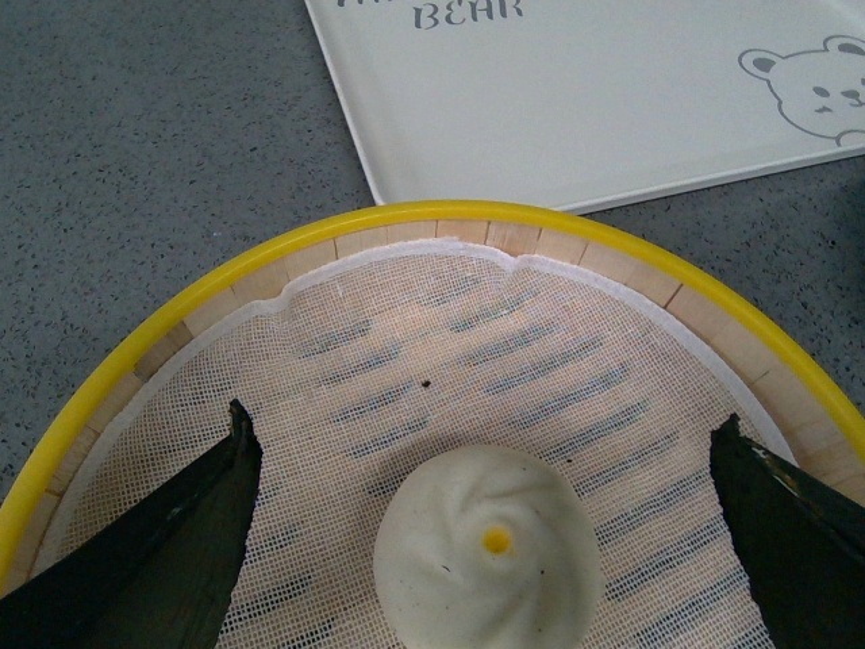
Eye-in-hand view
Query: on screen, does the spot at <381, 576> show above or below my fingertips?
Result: below
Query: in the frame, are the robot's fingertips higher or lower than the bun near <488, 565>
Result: higher
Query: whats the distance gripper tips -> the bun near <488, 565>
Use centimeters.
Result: 3.6 centimetres
